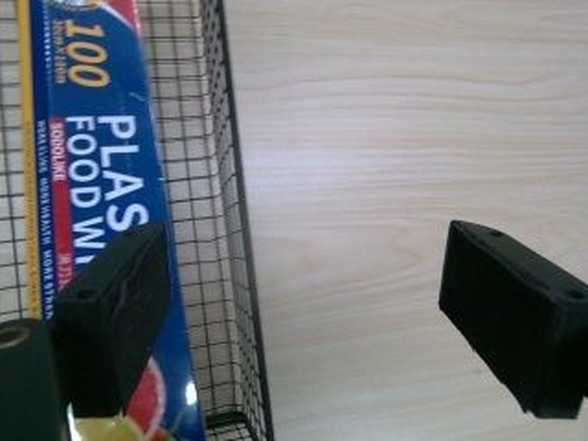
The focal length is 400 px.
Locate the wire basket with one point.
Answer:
[232, 228]

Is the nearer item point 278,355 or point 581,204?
point 278,355

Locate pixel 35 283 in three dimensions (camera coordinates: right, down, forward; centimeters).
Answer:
(-8.0, 2.0, 11.7)

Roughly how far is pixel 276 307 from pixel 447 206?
14.7 centimetres

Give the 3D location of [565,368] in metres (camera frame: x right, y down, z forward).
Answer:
(0.045, 0.025, 0.069)

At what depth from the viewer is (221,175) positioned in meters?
0.232

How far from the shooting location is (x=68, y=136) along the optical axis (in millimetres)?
142

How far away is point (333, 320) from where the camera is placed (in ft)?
0.880

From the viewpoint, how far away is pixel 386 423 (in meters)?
0.276

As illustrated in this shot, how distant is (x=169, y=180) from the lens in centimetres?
24.3

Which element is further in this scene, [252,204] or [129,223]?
[252,204]

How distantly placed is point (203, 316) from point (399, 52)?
232mm

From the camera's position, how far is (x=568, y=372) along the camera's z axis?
0.069m

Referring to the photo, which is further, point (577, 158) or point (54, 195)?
point (577, 158)

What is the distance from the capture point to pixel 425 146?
0.298 meters

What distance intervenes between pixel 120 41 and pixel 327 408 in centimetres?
24.2

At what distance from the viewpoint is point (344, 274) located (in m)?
0.272
